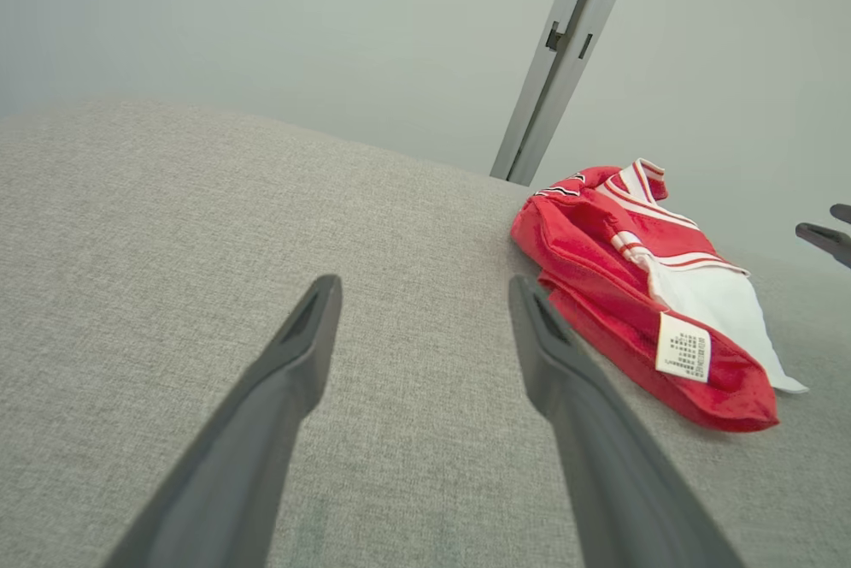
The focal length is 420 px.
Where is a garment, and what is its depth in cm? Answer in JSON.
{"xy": [638, 278], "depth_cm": 25.3}
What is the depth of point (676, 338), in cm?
21.5
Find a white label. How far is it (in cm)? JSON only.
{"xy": [683, 346], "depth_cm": 21.3}
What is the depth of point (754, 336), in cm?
26.5
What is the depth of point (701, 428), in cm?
22.2
